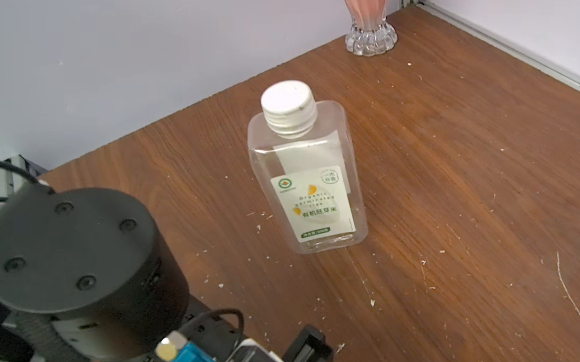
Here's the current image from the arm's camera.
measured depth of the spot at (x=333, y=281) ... 0.358 m
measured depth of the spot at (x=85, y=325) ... 0.167 m
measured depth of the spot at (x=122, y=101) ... 0.645 m
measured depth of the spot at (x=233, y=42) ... 0.655 m
